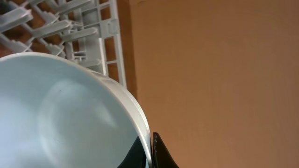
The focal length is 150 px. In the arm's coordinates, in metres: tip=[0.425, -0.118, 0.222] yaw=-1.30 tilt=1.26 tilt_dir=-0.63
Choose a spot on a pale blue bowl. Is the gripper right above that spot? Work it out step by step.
Pale blue bowl: at (61, 116)
Where the gripper would land: (71, 133)
Error right in the picture ≈ -0.006 m
Error up in the picture ≈ 0.013 m
Picture right, in the arm's axes = (cos(yaw), sin(yaw)) = (cos(-1.30), sin(-1.30)) = (0.267, -0.964)
Picture up, in the arm's axes = (-sin(yaw), cos(yaw)) = (0.964, 0.267)
Move = error right · picture right + error up · picture up = -0.006 · (0.267, -0.964) + 0.013 · (0.964, 0.267) = (0.011, 0.009) m
Goal = tip + move = (0.425, -0.118) + (0.011, 0.009) = (0.436, -0.109) m
Distance to move = √(0.011² + 0.009²) = 0.014 m
Lined up (within 0.02 m)? 0.014 < 0.02, so yes
